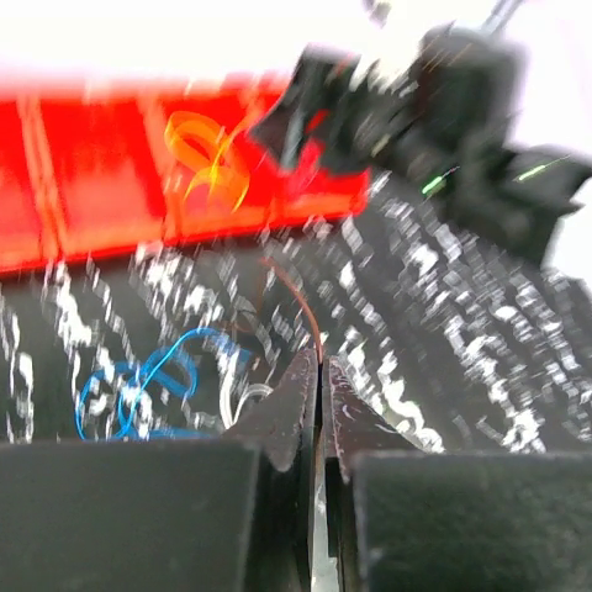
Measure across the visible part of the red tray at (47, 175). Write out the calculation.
Real size ≈ 17.6 cm
Edge pixels: (136, 92), (152, 241)
Size in pixels = √((152 − 136)² + (241 − 92)²) = 150 px
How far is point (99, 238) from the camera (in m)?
0.50
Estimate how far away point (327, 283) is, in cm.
61.3
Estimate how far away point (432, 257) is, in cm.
68.4
